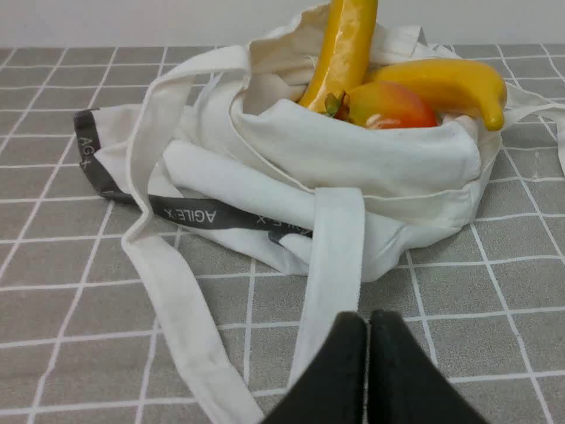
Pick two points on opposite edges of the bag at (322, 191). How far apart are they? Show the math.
Physical size ≈ 21.8 cm
Endpoints: (143, 280), (470, 119)
Size in pixels = √((470 - 143)² + (280 - 119)²) = 364 px
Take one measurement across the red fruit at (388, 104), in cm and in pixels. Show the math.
Physical size ≈ 6.5 cm
Endpoints: (326, 107), (426, 103)
Size in pixels = √((426 - 326)² + (107 - 103)²) = 100 px
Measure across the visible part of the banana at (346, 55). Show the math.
Physical size ≈ 3.5 cm
Endpoints: (321, 47), (368, 63)
Size in pixels = √((368 - 321)² + (63 - 47)²) = 50 px
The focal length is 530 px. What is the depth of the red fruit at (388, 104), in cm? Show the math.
Distance from the camera = focal length · physical size / size in pixels = 530 · 6.5 / 100 = 34.5 cm
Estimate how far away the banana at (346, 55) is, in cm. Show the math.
Distance from the camera = focal length · physical size / size in pixels = 530 · 3.5 / 50 = 37.1 cm
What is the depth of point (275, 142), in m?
0.299
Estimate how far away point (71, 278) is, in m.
0.304
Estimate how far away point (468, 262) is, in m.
0.329
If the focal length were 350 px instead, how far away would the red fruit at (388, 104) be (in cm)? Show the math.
Distance from the camera = focal length · physical size / size in pixels = 350 · 6.5 / 100 = 22.8 cm
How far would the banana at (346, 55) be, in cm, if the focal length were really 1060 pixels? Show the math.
Distance from the camera = focal length · physical size / size in pixels = 1060 · 3.5 / 50 = 74.2 cm
